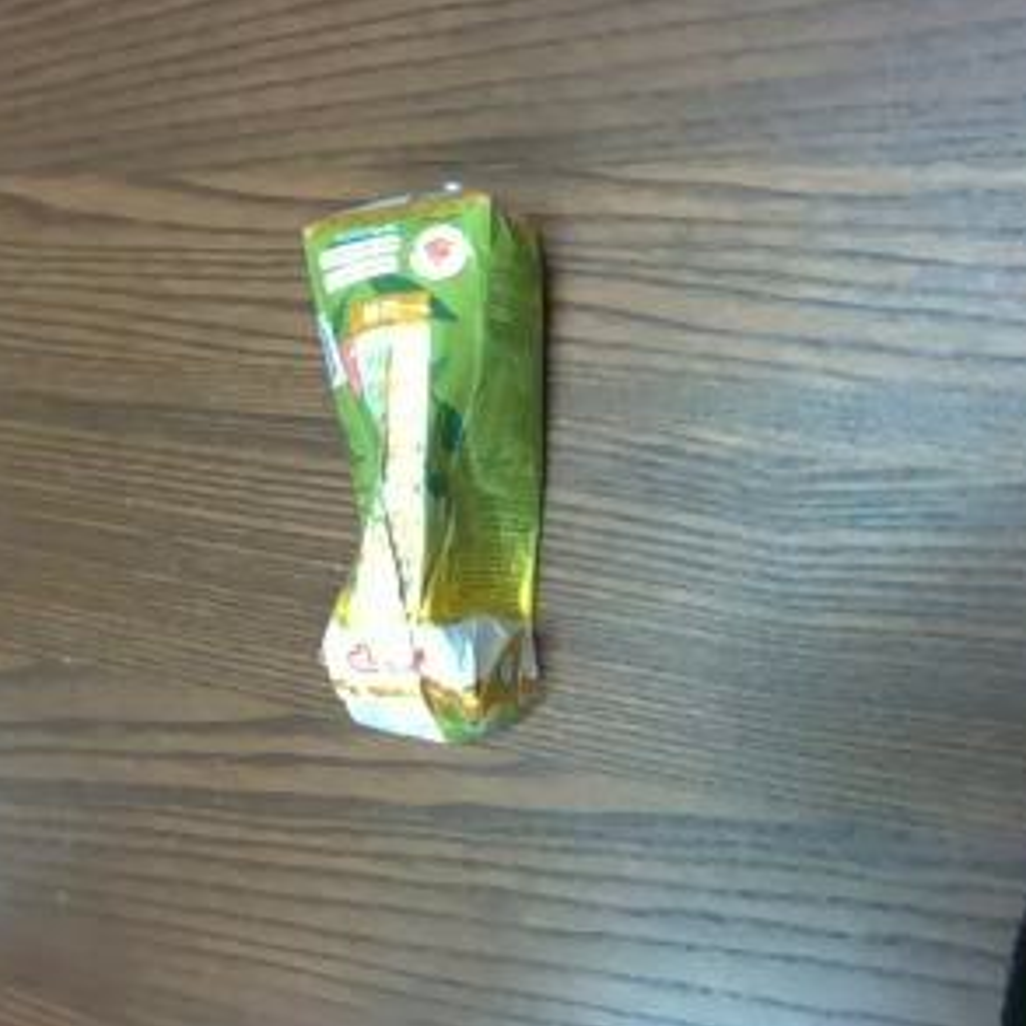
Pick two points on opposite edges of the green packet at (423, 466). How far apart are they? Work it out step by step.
Actual size ≈ 13.7 cm
Endpoints: (423, 197), (423, 737)
Size in the image = 737 − 197 = 540 px
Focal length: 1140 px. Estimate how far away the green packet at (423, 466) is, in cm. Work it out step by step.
Depth = focal length × actual size / size in the image = 1140 × 13.7 / 540 = 28.9 cm
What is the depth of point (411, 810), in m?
0.336
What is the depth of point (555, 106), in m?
0.309
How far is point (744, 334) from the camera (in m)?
0.292
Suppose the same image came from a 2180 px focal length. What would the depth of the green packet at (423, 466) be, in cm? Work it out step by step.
Depth = focal length × actual size / size in the image = 2180 × 13.7 / 540 = 55.3 cm
